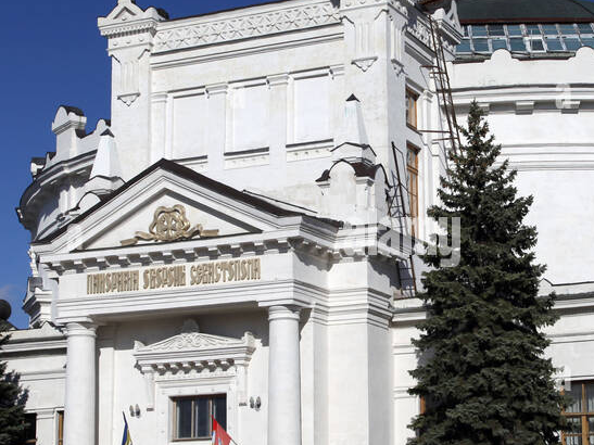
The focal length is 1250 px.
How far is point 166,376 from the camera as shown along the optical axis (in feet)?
99.9

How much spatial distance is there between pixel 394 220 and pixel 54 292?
968 cm

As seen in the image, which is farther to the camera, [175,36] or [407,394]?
[175,36]

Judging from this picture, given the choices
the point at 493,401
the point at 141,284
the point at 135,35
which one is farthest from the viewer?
the point at 135,35

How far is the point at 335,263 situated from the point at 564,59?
36.8ft

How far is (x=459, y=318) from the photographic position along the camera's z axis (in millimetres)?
25988

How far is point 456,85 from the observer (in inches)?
1419

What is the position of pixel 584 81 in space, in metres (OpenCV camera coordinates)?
(8.30, -4.07, 35.92)

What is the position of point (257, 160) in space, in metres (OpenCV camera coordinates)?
(-1.01, -1.63, 33.21)

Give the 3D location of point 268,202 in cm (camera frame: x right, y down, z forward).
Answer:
(-62, -45, 2834)

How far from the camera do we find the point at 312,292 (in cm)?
2865

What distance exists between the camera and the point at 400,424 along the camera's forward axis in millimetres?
29438

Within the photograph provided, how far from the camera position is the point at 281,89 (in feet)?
110

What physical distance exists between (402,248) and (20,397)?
1085 cm

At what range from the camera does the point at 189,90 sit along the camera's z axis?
3472cm

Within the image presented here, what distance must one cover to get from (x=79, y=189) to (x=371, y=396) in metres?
17.4

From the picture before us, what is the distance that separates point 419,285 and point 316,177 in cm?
395

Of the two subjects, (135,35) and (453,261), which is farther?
(135,35)

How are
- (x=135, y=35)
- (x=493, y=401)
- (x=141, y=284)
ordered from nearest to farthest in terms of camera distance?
(x=493, y=401), (x=141, y=284), (x=135, y=35)

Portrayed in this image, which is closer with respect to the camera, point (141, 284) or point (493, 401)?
point (493, 401)

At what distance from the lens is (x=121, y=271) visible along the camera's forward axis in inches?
1193

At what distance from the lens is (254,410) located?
95.3 ft

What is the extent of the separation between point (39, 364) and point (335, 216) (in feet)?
31.7
